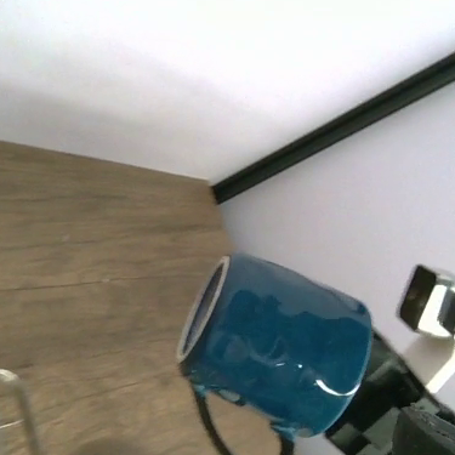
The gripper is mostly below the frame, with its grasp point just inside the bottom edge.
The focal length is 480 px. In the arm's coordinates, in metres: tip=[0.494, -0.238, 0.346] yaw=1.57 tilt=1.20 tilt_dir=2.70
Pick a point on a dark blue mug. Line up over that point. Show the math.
Dark blue mug: at (278, 342)
Where the gripper would land: left of the image
Offset right in the image ≈ 0.129 m
Offset up in the image ≈ 0.077 m
Image right, in the arm's axes = (cos(yaw), sin(yaw)) = (cos(1.57), sin(1.57)) = (0.001, 1.000)
Image up, in the arm's axes = (-sin(yaw), cos(yaw)) = (-1.000, 0.001)
Move = offset right * image right + offset up * image up = 0.129 * (0.001, 1.000) + 0.077 * (-1.000, 0.001) = (-0.077, 0.129) m
New position = tip + move = (0.494, -0.238) + (-0.077, 0.129) = (0.417, -0.109) m
Distance to move = sqrt((-0.077)^2 + 0.129^2) = 0.150 m
Lined up before the move (within 0.02 m)? 0.150 >= 0.02, so no
